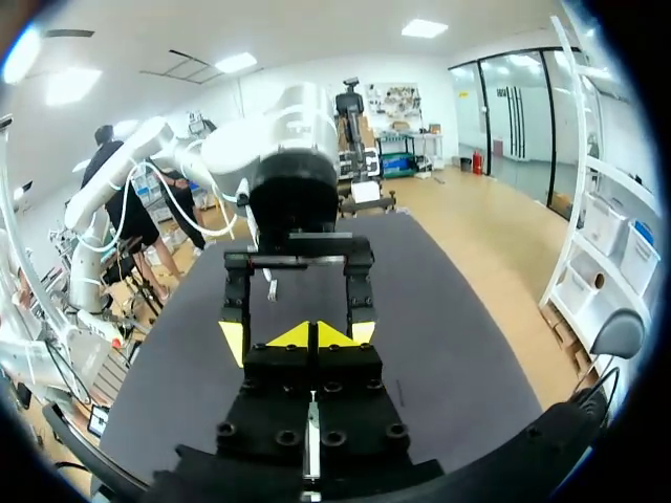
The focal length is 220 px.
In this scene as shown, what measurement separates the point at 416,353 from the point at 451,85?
16.069 ft

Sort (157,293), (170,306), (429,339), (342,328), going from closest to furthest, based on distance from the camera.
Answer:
(429,339)
(342,328)
(170,306)
(157,293)

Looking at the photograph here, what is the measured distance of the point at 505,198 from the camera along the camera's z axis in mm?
2202

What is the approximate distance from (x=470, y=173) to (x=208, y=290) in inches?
171.27

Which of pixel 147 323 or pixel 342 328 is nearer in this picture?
pixel 342 328

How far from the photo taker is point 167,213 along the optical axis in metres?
3.765

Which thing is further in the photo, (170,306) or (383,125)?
(383,125)

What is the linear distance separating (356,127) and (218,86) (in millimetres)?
2985

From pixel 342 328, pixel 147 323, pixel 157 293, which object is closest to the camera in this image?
pixel 342 328

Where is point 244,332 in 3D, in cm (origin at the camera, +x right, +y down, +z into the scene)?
(-6.3, 7.2, 16.3)

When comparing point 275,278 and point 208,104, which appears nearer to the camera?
point 275,278

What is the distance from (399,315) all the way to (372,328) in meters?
0.193

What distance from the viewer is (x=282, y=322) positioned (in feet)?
1.196

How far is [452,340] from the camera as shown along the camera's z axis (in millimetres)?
262

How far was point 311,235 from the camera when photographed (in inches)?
7.62

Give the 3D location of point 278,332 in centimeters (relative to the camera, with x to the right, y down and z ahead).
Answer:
(-7.3, 14.8, 34.5)

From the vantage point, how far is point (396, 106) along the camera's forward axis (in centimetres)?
324.8

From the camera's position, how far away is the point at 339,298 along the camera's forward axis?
394 mm

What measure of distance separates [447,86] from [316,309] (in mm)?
4807

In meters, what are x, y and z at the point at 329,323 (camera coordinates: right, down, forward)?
(0.013, 0.129, 0.347)

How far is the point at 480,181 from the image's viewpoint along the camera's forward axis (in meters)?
2.845

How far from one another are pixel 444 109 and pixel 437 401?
4711 mm

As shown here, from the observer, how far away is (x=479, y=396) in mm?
172
